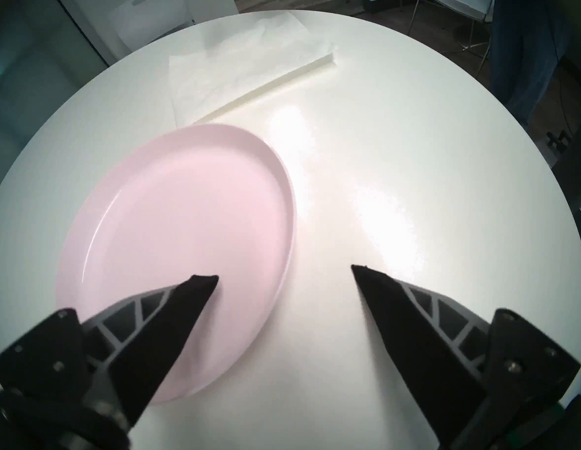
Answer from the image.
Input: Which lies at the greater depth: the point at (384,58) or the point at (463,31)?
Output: point at (463,31)
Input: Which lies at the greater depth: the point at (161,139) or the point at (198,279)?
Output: point at (161,139)
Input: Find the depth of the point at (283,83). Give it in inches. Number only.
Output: 8.2
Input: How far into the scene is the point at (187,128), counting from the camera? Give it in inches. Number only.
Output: 7.3
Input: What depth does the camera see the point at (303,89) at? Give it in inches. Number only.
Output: 7.8
